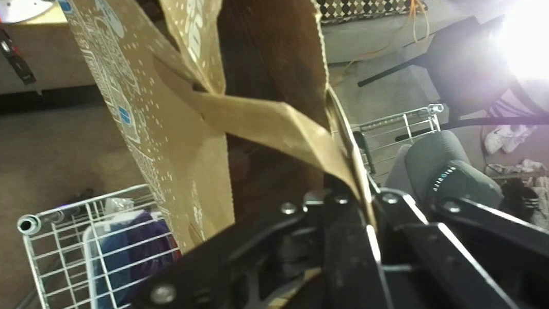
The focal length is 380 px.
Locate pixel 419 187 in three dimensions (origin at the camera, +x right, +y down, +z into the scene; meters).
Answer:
(0.323, 0.073, 0.839)

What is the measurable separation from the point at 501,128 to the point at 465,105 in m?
1.012

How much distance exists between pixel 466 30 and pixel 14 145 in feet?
6.304

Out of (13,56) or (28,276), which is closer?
(13,56)

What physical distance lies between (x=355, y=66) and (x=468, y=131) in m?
0.897

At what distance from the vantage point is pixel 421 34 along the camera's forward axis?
175.6 cm

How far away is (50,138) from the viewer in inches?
58.67

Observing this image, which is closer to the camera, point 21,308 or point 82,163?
point 21,308

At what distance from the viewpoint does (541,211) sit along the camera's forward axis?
221.5 centimetres

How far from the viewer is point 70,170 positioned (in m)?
1.506

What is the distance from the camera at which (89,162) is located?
1537mm

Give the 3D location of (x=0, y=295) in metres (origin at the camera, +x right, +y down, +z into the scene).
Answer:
(-0.984, 0.505, 1.373)

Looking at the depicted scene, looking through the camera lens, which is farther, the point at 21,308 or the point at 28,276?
the point at 28,276

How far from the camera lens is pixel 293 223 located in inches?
4.73

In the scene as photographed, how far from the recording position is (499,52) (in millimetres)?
1518

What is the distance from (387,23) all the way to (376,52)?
36.9 centimetres

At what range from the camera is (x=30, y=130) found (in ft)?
4.810

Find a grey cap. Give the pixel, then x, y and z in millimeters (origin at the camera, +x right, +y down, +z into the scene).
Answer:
(449, 168), at (379, 31, 818)
